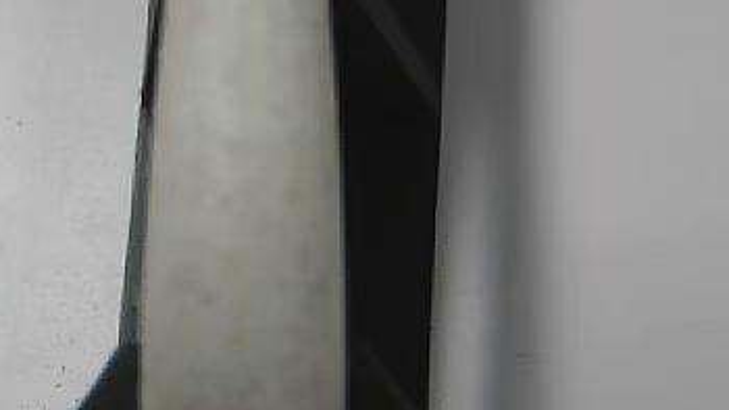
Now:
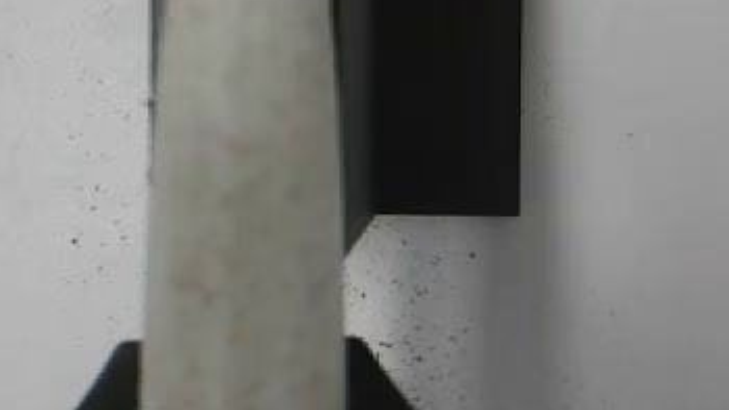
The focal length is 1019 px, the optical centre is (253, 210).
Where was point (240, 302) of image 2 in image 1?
moved
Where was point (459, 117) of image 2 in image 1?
[380, 329]
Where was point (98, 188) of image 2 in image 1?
[65, 368]
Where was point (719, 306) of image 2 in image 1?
out of view
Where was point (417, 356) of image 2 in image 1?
out of view
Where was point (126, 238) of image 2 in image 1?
out of view
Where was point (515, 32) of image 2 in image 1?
[429, 261]
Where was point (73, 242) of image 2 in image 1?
out of view
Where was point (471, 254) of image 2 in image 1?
out of view
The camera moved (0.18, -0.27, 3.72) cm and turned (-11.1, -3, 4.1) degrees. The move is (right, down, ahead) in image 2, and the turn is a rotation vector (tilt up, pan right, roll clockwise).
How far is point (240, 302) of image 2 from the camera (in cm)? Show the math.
In image 1: it moved, so can't triangulate
Depth by eye ≈ 8.3 cm
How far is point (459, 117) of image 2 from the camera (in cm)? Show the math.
In image 1: (380, 329)
Lens distortion: small
Corrected for the turn = (380, 329) rotated by (11.1, 3, -4.1) degrees = (435, 120)
Parallax in x = 435 - 459 = -24 px
Pixels from centre = 435 - 253 = 182 px
Depth = (focal length * move right - pixels from centre * move ahead) / parallax = (1019 * 0.18 - 182 * 3.72) / (-24) = (183.42 - 677.04) / (-24) = -493.62 / (-24) = 20.6 cm
